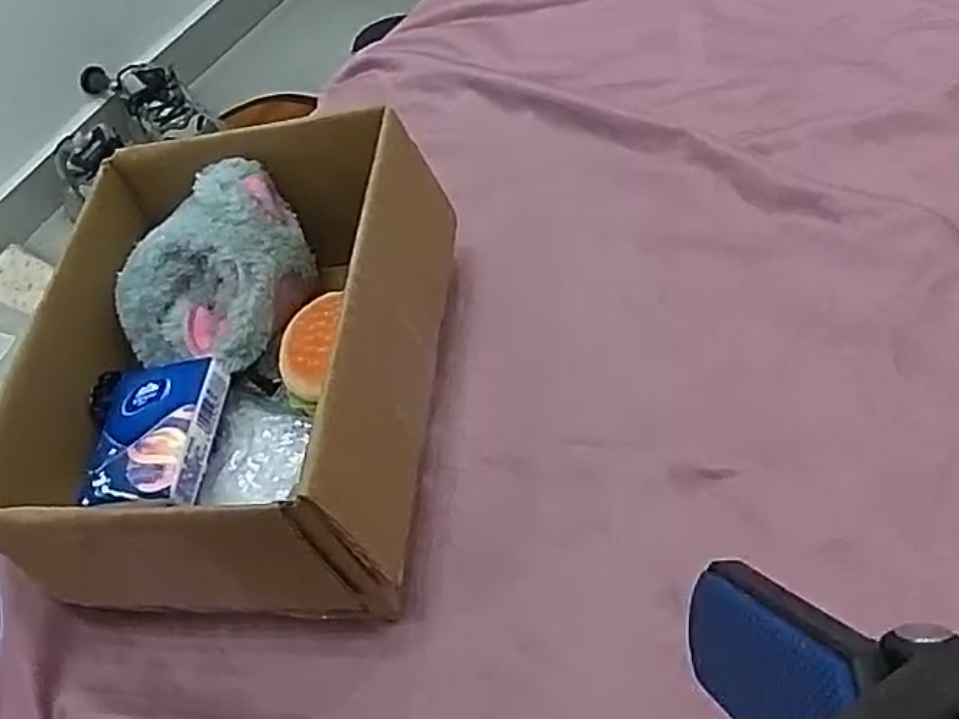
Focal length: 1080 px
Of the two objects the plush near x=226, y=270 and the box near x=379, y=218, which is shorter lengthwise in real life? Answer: The plush.
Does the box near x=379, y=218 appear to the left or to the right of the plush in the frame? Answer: Right.
